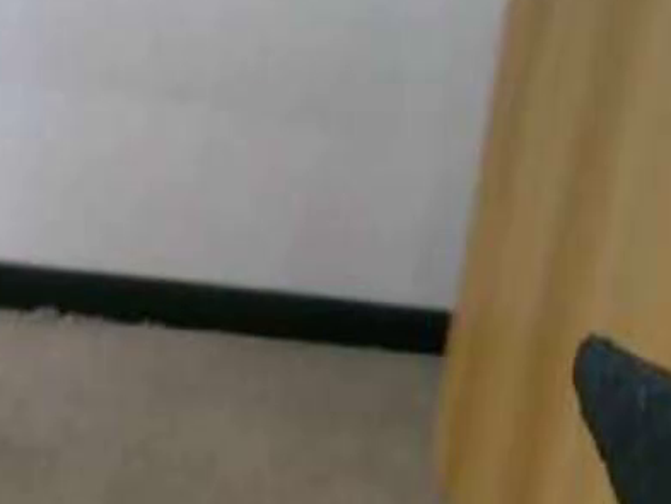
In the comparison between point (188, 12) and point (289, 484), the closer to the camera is point (289, 484).
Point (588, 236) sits 0.646 m from the camera.
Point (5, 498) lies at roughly 0.730 m from the camera.
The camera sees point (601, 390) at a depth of 0.125 m.
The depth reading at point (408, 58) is 1.104 m.
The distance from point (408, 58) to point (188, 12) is 0.278 m.
